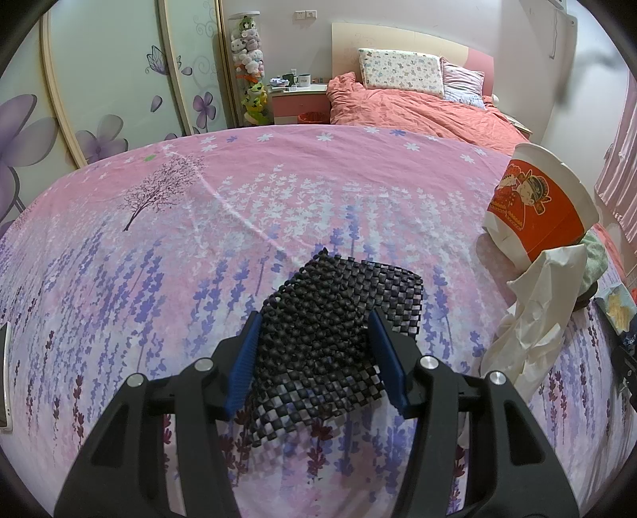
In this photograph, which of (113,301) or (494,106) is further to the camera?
(494,106)

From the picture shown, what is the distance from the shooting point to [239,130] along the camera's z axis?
30.5 cm

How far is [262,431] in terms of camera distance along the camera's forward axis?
0.085 m

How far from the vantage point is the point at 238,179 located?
0.220m

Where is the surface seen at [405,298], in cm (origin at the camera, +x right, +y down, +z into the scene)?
(4.9, 2.1, 12.9)

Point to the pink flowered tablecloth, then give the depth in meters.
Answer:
[131,287], 0.143 meters

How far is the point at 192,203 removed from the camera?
200 mm

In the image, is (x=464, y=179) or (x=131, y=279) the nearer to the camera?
(x=131, y=279)

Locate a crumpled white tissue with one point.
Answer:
(542, 303)

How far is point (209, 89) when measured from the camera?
1290 millimetres

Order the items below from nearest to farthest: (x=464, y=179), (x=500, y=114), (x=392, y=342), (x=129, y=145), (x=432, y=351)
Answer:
(x=392, y=342) < (x=432, y=351) < (x=464, y=179) < (x=129, y=145) < (x=500, y=114)

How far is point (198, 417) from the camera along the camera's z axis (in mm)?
51

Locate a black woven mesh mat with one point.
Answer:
(358, 279)

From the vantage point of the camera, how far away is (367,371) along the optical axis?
0.105m

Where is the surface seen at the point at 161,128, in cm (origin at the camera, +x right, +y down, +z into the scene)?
(-79.2, -66.6, 92.8)

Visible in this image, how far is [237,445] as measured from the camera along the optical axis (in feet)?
0.286

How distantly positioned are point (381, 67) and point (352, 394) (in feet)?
6.289

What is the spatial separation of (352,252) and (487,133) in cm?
148.5

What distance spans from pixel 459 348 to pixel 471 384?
2.23 inches

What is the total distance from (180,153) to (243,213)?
19.5cm
